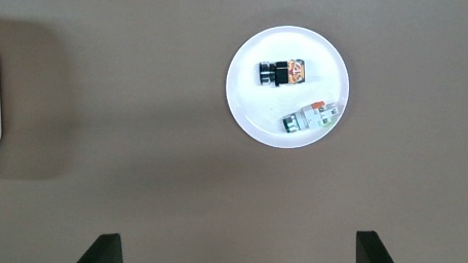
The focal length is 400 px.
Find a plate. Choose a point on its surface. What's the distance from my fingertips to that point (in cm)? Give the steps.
Where the fingertips would meet: pixel (238, 239), depth ≈ 16.4 cm
Plate: pixel (259, 106), depth ≈ 62.1 cm
Ahead = object depth − fingertip depth = 62.1 − 16.4 = 45.7 cm
Right of the fingertips ≈ 0.2 cm
Down from the fingertips ≈ -4.2 cm
Distance = √(ahead² + right² + down²) = √(45.7² + 0.2² + (-4.2)²) = 45.9 cm
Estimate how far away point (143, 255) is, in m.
0.663
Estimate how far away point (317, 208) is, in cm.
64.5
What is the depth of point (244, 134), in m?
0.631
